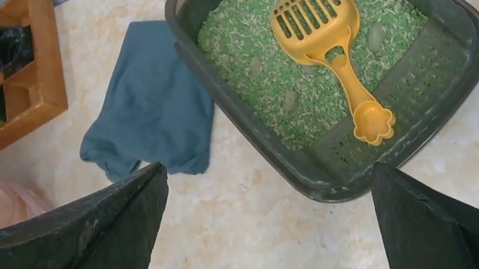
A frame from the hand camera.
**On which side of the litter box seen at (239, 115) does the gripper appear in the picture, right or left?**
right

**Quick question: if the gripper goes left, does it move away from the scoop seen at (320, 20)?**
yes

**Does 20 inches of forward motion undershoot the scoop seen at (320, 20), in terms of where the gripper's fingertips end up?**
no

**Up or down in the image: which way must the scoop seen at (320, 20) move to reach the litter box seen at (239, 115)?**
down

